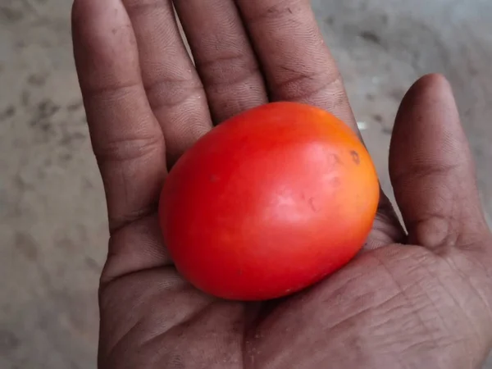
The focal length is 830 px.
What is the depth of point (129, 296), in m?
0.252
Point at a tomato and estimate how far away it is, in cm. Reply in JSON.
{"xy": [269, 202], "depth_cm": 21.8}
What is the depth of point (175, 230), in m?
0.230
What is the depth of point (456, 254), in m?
0.249
